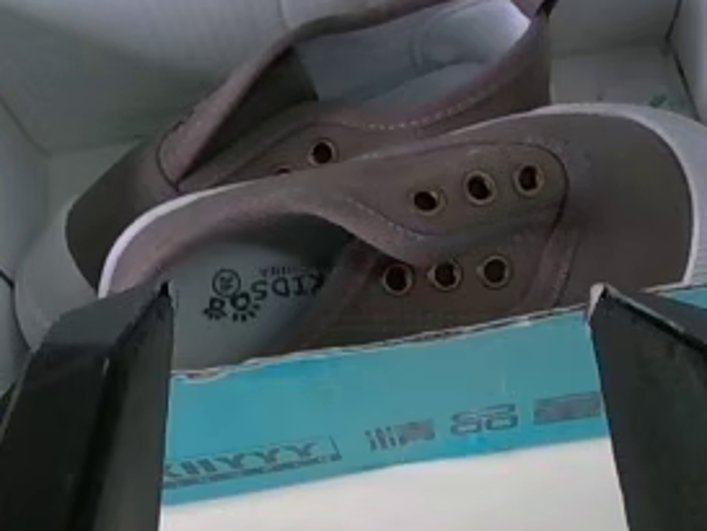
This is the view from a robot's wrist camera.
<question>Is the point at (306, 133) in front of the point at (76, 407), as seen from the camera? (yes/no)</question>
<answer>no</answer>
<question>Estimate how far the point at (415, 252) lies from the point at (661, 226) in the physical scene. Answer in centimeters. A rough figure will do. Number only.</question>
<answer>6</answer>
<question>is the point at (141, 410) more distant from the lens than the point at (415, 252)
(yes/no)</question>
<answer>no</answer>
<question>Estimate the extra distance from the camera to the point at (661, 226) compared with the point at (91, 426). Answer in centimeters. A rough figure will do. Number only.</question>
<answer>16</answer>
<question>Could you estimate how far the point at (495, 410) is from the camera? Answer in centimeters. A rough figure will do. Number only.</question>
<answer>24</answer>
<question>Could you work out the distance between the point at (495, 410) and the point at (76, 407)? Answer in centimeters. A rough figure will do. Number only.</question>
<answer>18</answer>
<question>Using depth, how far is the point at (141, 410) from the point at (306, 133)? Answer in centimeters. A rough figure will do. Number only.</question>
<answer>19</answer>
